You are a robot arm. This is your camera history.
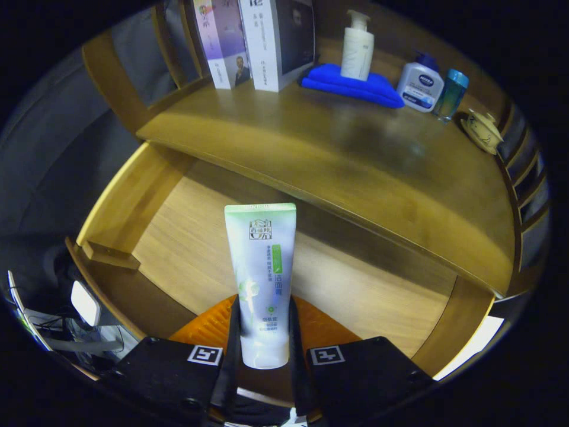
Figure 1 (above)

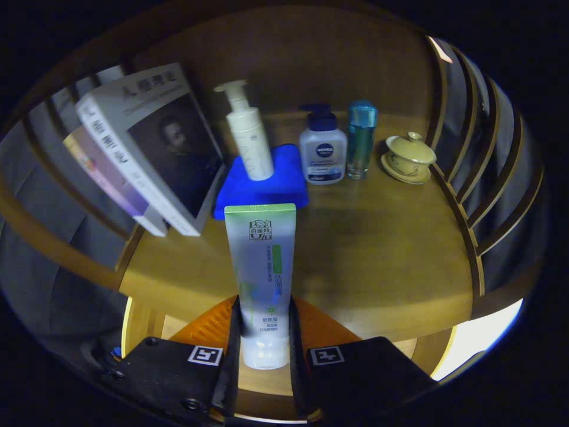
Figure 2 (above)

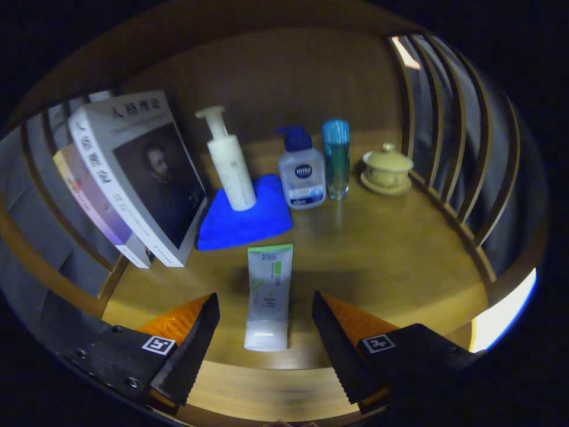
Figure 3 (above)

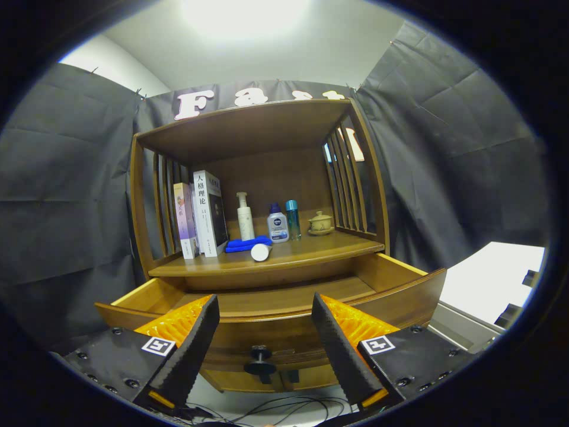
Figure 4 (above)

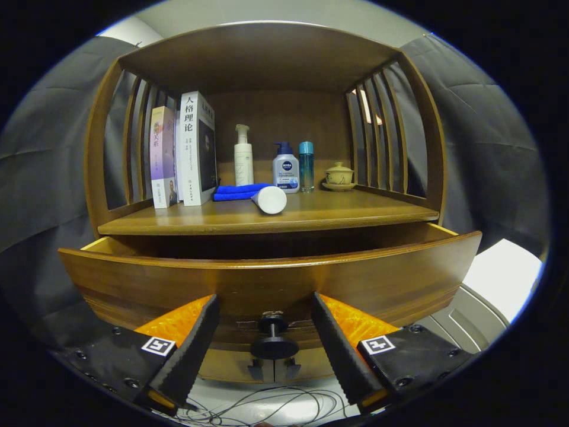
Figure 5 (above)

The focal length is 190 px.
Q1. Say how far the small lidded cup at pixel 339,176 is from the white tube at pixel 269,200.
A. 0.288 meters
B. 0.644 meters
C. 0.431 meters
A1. A

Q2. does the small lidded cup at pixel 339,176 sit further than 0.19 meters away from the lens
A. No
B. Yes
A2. B

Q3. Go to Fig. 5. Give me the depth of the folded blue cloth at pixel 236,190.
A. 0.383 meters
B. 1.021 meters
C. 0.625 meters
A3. A

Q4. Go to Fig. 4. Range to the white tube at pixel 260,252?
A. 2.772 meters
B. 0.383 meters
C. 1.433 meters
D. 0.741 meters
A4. B

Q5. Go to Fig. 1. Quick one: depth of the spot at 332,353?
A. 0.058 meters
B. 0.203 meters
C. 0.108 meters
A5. A

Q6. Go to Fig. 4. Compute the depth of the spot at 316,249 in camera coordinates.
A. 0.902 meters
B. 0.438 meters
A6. B

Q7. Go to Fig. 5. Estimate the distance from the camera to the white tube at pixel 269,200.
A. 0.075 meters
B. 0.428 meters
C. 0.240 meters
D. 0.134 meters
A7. C

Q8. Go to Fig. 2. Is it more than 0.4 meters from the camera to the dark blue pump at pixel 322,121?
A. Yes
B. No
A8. B

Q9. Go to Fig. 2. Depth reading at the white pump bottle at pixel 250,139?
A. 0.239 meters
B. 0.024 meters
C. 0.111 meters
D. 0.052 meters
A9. A

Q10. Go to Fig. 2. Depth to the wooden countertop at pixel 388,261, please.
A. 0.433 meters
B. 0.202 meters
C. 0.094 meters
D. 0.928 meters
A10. B

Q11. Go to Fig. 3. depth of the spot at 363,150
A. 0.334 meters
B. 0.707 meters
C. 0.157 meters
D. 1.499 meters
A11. A

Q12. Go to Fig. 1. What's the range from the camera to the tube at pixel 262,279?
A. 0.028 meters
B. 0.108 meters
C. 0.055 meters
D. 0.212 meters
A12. B

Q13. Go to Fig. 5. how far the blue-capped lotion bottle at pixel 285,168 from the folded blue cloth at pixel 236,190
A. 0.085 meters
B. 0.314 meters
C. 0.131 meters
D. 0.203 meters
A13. C

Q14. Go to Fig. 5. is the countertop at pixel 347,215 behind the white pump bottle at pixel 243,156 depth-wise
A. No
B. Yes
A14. A

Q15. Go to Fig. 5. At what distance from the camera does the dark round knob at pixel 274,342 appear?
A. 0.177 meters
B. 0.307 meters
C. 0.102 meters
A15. C

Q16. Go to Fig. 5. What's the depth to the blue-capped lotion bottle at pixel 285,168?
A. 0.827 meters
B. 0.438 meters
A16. B

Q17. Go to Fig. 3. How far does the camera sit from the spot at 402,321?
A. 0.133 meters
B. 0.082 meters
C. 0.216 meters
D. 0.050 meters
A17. A

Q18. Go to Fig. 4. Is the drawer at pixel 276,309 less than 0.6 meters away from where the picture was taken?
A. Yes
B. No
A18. A

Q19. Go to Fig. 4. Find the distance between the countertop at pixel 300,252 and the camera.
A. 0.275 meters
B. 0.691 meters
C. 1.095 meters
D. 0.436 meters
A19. D

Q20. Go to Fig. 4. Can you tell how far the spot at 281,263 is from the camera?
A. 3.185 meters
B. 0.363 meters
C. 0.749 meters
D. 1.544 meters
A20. B

